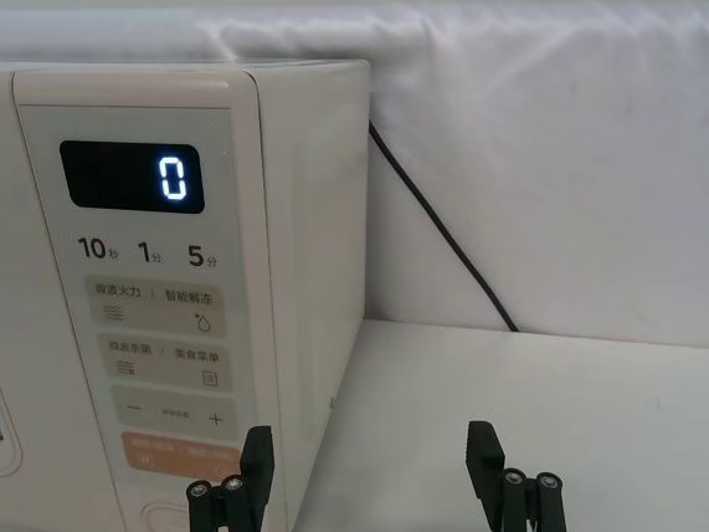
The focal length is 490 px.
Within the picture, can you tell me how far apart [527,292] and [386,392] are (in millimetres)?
179

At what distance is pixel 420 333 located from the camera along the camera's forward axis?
1.644ft

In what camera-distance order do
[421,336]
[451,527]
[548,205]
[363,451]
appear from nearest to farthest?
[451,527] → [363,451] → [548,205] → [421,336]

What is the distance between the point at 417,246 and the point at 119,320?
1.083 ft

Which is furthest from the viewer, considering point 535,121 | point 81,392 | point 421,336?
point 421,336

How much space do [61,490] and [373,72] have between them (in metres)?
0.371

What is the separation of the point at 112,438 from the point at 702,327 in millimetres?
506

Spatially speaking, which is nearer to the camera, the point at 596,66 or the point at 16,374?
the point at 16,374

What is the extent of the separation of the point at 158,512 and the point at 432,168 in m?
0.342

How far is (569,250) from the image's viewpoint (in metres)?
0.456

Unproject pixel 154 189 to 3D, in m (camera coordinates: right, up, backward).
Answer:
(-0.070, 0.027, -0.171)

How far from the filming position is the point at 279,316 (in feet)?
0.704

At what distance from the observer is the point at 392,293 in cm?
50.9

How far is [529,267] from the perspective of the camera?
0.472 meters

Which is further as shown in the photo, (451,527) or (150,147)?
(451,527)

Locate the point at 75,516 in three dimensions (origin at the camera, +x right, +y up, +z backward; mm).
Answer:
(-150, -134, -255)

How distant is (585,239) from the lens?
0.449m

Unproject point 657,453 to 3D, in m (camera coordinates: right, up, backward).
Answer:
(0.219, -0.135, -0.348)

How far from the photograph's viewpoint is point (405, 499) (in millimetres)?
311

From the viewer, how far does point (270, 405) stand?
21.2 centimetres

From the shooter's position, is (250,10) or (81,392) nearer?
(81,392)

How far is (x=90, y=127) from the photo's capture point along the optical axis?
16.6 cm

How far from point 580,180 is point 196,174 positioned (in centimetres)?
36.5
